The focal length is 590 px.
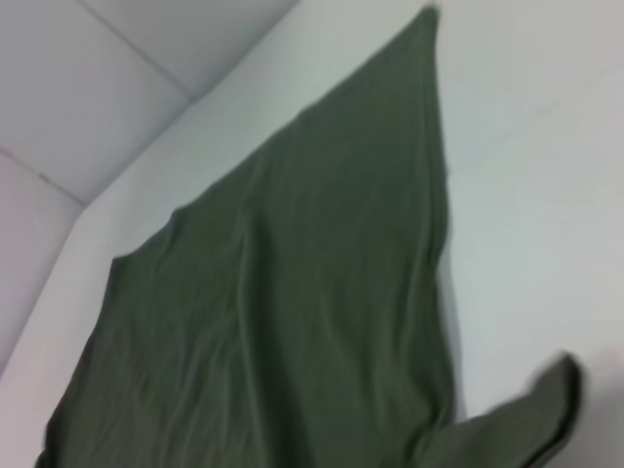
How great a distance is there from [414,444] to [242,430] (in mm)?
151

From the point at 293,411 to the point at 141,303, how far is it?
365 mm

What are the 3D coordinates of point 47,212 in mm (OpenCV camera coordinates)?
(-542, -51, 1196)

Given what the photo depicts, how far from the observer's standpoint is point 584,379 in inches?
9.43

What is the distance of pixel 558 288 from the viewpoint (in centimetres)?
27.4

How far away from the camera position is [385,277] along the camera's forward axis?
1.217 ft

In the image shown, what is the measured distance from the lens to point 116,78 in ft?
3.346

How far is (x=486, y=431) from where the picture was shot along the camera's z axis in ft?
0.792

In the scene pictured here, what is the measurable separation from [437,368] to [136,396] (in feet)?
1.131

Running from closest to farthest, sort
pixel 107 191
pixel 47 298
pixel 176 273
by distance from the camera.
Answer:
1. pixel 176 273
2. pixel 47 298
3. pixel 107 191

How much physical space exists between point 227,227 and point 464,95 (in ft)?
0.946

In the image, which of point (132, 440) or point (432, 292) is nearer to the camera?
point (432, 292)

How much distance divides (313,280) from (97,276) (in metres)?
0.546

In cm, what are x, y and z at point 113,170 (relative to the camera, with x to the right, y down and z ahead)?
(-40.2, -13.3, 117.3)

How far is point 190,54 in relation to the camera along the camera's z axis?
97.4 centimetres

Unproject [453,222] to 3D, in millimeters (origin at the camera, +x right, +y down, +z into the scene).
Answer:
(82, -9, 354)

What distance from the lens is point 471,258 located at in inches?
12.84

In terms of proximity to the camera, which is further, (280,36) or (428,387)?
(280,36)

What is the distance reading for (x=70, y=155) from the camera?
3.787 ft

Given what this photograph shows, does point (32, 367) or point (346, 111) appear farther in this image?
point (32, 367)

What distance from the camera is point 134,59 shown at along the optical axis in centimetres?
99.1

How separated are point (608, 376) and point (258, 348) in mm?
251

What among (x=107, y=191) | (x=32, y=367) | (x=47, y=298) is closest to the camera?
(x=32, y=367)
